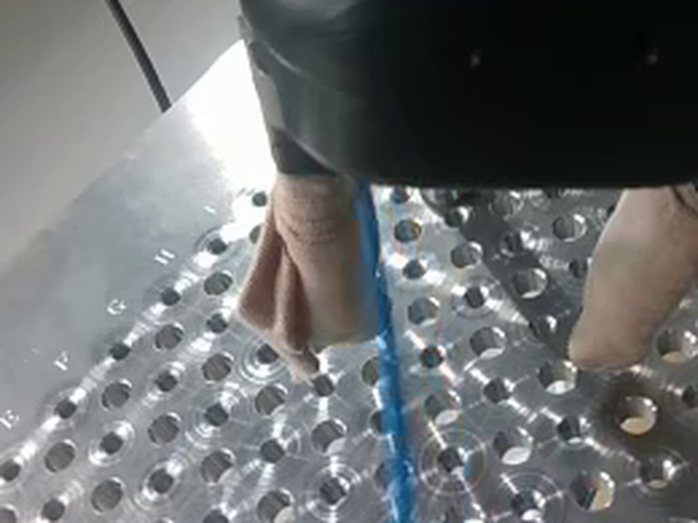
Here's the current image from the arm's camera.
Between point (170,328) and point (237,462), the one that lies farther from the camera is point (170,328).
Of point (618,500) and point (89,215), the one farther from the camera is point (89,215).
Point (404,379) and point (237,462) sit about 1.7 inches from each other.
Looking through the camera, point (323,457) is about 7.6 inches away.
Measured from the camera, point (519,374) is 7.5 inches away.
